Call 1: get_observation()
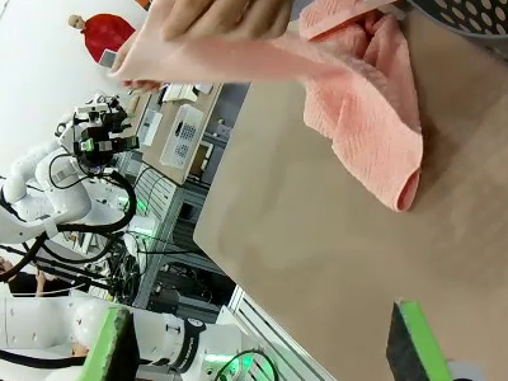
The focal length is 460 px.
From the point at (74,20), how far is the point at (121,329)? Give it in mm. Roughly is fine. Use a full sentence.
The Euclidean distance from the point at (74,20) to the point at (121,329) measures 3856 millimetres.
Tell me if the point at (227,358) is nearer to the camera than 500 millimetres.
no
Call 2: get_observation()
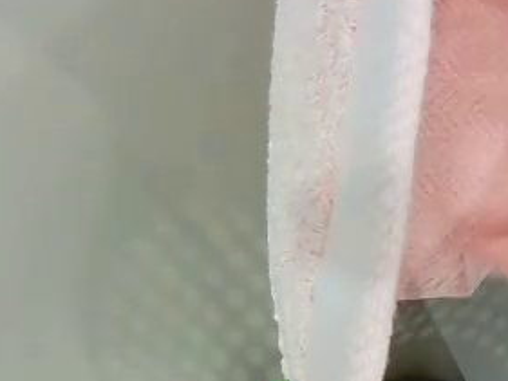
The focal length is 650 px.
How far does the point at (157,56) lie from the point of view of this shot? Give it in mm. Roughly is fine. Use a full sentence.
The image puts the point at (157,56) at a depth of 461 millimetres.
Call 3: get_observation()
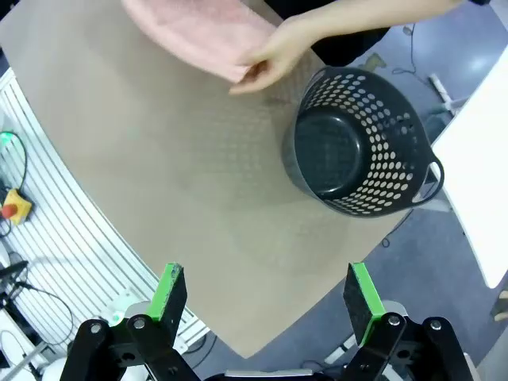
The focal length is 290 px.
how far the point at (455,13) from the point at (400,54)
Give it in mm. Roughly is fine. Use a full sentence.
Measured point to point, the point at (455,13) and the point at (400,54) are 976 millimetres apart.
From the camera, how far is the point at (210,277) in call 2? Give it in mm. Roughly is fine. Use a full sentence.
In camera coordinates, the point at (210,277) in call 2 has a depth of 495 millimetres.
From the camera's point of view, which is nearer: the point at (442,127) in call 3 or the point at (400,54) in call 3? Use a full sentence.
The nearer to the camera, of the point at (442,127) in call 3 and the point at (400,54) in call 3, is the point at (442,127) in call 3.
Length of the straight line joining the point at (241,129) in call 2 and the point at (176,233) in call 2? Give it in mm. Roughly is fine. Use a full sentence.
The point at (176,233) in call 2 lies at a distance from the point at (241,129) in call 2 of about 91 millimetres.
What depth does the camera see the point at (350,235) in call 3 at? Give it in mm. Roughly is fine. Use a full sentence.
Relative to the camera, the point at (350,235) in call 3 sits at a depth of 637 millimetres.
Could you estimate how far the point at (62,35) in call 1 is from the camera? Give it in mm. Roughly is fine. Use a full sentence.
The point at (62,35) in call 1 appears at a camera distance of 3534 millimetres.
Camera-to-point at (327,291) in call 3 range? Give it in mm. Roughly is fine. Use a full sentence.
The point at (327,291) in call 3 has a depth from the camera of 635 millimetres.
